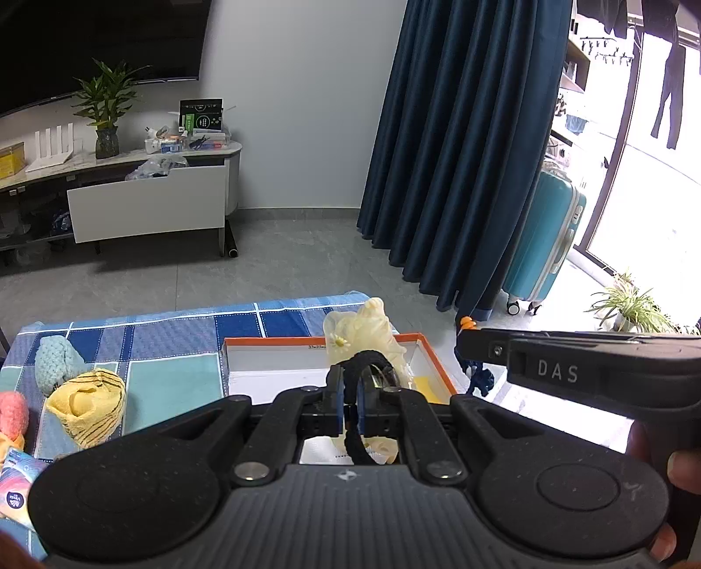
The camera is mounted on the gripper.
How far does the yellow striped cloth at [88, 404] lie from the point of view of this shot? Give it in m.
0.211 m

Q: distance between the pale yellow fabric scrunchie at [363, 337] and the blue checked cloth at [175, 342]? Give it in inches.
12.1 in

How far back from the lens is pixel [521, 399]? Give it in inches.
37.0 in

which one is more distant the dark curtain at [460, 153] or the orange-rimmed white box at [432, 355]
The dark curtain

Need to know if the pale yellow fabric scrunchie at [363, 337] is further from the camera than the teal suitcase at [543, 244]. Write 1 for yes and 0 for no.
0

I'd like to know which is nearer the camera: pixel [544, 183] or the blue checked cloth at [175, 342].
The blue checked cloth at [175, 342]

